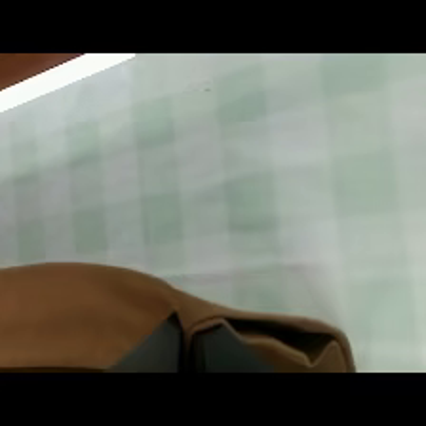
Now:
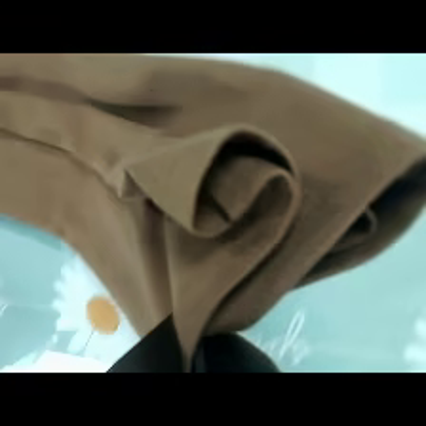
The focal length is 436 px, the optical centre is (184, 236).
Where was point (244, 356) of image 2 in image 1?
on the gripper
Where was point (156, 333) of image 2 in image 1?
on the gripper
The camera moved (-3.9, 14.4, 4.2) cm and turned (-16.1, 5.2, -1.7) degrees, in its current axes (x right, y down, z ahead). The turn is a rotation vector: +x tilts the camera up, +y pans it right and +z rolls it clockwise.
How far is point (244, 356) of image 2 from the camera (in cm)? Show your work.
Same point in image 1: it moves with the camera, so can't triangulate
Estimated depth ~ 14.3 cm
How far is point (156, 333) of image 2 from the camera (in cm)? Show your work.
Same point in image 1: it moves with the camera, so can't triangulate
Estimated depth ~ 16.5 cm
